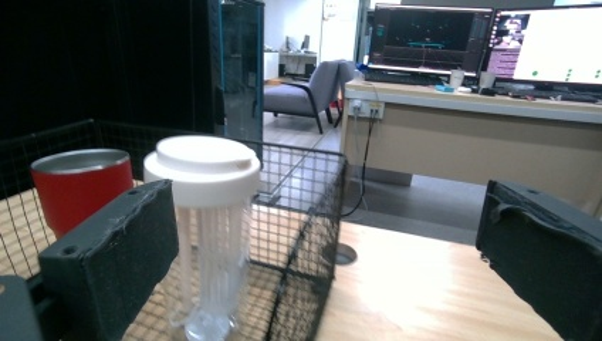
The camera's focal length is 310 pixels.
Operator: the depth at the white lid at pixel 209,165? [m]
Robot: It's roughly 0.214 m from the lens.
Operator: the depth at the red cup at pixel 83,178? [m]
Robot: It's roughly 0.284 m from the lens.
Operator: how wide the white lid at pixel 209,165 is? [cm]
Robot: That'd be about 8.1 cm.
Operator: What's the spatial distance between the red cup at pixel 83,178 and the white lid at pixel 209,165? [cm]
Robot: Approximately 15.5 cm.
